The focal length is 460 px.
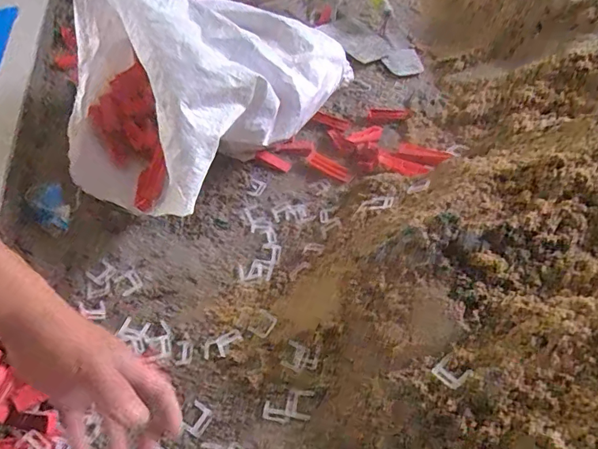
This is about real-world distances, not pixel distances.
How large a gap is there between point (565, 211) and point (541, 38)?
2.097 ft

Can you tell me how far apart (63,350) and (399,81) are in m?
0.748

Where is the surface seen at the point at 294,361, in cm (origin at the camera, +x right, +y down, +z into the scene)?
(-0.6, 16.3, 54.8)

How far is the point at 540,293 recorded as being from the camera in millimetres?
479

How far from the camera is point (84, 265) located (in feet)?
2.116

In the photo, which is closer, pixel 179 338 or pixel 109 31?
pixel 179 338

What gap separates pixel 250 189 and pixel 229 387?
0.308m

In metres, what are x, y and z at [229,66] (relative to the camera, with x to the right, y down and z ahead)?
(-0.085, -0.194, 0.561)

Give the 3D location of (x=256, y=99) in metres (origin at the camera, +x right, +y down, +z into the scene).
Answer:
(-0.056, -0.163, 0.594)

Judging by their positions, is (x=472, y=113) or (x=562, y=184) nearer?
(x=562, y=184)

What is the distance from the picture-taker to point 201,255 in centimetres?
66.1

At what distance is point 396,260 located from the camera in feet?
1.656

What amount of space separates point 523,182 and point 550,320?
0.174m

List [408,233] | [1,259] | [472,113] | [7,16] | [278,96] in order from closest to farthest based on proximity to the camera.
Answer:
[1,259], [408,233], [278,96], [472,113], [7,16]

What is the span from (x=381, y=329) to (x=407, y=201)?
0.185 meters

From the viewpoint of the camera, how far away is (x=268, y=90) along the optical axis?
1.951 ft

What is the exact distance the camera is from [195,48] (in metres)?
0.555

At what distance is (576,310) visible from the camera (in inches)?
17.45

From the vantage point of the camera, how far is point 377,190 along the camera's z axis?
65.4 cm

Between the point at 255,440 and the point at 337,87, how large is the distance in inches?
24.11

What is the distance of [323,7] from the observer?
1.008 metres

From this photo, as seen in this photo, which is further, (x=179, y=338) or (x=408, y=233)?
(x=179, y=338)

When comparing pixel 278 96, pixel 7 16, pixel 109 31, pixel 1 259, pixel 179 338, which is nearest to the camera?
pixel 1 259
